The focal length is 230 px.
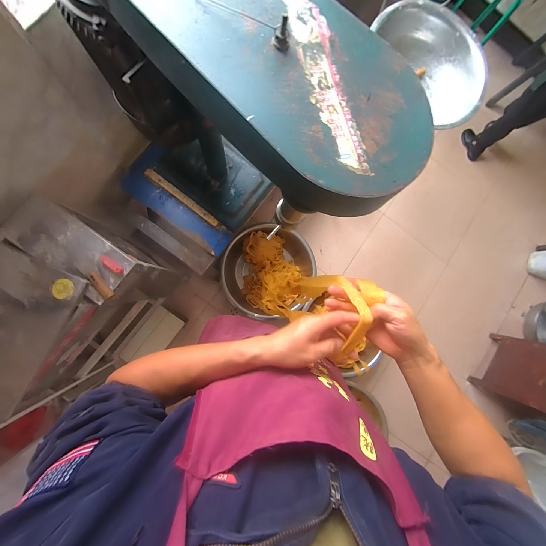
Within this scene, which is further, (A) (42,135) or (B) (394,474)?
(A) (42,135)

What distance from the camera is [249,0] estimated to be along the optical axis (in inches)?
13.06

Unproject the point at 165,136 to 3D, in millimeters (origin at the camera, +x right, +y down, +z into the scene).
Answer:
(-283, -360, 614)

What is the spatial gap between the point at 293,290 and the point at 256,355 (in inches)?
19.88

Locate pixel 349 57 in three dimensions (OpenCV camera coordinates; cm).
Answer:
(11.7, -33.2, 35.8)

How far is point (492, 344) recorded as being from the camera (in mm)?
1644

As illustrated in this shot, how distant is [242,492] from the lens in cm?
18.8

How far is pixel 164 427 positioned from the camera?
0.781 feet

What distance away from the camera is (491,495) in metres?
0.279

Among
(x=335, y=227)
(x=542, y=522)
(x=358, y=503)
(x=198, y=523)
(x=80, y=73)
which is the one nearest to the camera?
(x=198, y=523)

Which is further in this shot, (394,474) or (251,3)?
(251,3)

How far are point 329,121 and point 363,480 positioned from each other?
0.430m

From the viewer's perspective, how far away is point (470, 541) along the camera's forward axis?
0.222m

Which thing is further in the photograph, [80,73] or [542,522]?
[80,73]

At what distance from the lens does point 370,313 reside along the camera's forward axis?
354 millimetres

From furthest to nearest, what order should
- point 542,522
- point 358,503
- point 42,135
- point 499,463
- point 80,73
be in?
point 42,135 → point 80,73 → point 499,463 → point 542,522 → point 358,503

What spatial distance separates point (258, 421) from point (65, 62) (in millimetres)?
875

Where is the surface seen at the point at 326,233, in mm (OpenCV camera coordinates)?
(358, -262, 1558)

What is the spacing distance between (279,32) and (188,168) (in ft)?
2.264

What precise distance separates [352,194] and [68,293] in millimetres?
754

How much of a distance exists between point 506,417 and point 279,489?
2.114m

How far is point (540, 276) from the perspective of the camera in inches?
69.83

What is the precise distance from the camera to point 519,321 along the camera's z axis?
67.29 inches
